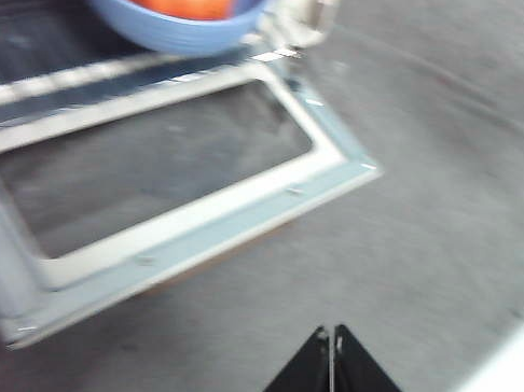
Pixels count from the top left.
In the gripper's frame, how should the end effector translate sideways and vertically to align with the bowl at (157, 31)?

121 mm left, 76 mm up

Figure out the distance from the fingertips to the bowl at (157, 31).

approximately 294 mm

